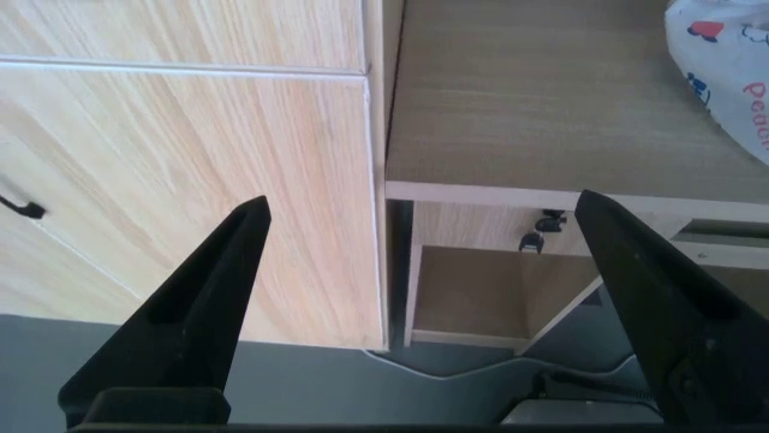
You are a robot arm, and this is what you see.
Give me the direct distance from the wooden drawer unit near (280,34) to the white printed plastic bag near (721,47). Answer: Approximately 402 mm
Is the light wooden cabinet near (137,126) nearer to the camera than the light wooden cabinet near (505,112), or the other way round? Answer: The light wooden cabinet near (137,126)
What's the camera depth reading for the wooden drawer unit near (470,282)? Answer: Approximately 970 mm
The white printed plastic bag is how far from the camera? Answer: Approximately 370 mm
